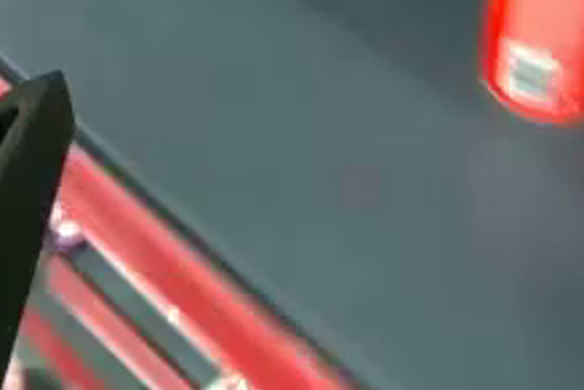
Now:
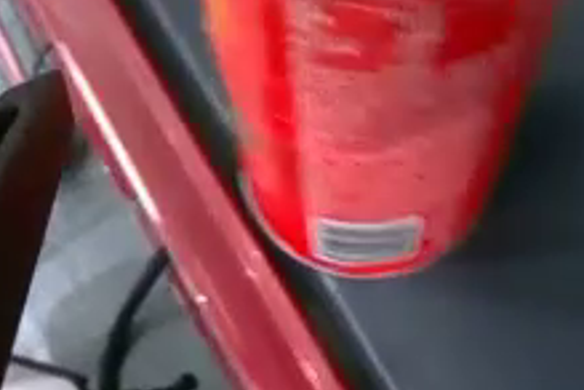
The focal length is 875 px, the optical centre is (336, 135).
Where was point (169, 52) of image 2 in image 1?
[182, 215]
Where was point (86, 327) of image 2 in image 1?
out of view
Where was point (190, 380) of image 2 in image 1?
out of view
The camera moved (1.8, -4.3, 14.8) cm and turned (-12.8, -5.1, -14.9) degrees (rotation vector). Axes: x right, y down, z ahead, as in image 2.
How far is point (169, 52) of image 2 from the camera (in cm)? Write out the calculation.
Match in image 1: (182, 215)
Lens distortion: small
Without the rotation = (182, 215) rotated by (12.8, 5.1, 14.9) degrees = (270, -11)
Disparity in x = 270 - 169 = 101 px
Pixels from centre = 270 - 336 = -66 px
Depth = (focal length * move right - pixels from centre * move ahead) / disparity = (875 * 1.8 - (-66) * 14.8) / 101 = (1575 - (-976.8)) / 101 = 2551.8 / 101 = 25.3 cm
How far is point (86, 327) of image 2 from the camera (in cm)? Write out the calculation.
Match in image 1: out of view, so can't triangulate
Depth by eye ~ 113.9 cm
